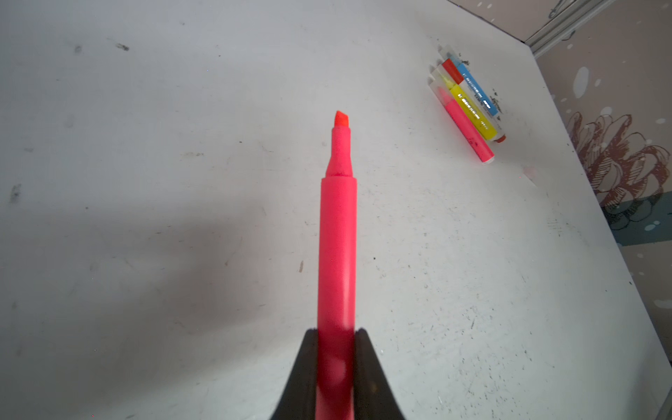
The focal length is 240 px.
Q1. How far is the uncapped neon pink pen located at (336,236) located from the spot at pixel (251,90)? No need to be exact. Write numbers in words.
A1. One hundred seventy millimetres

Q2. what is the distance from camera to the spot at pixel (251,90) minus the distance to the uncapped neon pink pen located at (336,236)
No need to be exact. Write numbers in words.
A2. One hundred fourteen millimetres

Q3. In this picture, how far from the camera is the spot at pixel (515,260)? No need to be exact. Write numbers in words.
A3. Three hundred five millimetres

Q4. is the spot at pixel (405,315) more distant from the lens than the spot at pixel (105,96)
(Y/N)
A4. Y

